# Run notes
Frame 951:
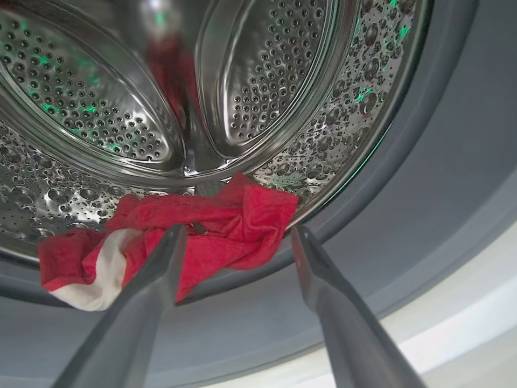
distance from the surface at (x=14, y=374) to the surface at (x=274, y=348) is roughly 13.3 cm
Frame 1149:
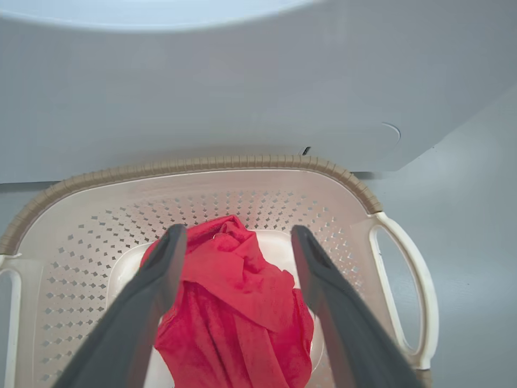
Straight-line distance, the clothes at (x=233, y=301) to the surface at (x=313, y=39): 19.7 cm.
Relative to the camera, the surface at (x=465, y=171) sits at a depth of 41.2 cm.
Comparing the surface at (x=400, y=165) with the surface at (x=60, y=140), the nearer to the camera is the surface at (x=60, y=140).
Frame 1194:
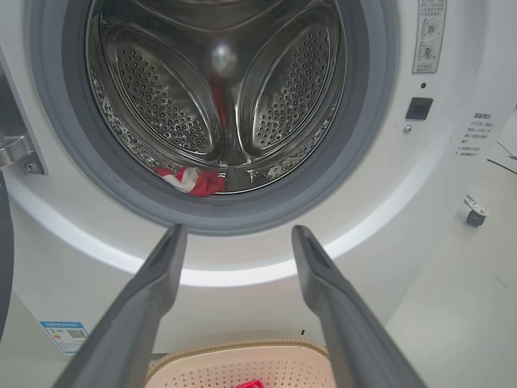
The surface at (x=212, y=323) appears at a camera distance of 39.9 cm.
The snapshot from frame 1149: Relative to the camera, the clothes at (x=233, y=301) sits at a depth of 21.4 cm.
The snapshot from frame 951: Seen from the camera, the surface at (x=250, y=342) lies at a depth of 14.2 cm.
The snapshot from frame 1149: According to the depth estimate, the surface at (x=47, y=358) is 18.9 cm from the camera.
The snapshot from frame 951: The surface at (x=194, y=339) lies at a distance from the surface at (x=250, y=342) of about 3.4 cm.
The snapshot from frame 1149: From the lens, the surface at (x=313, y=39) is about 15.6 cm away.
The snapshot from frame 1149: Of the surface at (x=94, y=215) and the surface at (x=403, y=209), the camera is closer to the surface at (x=94, y=215).
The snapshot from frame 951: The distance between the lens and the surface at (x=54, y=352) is 13.9 cm.
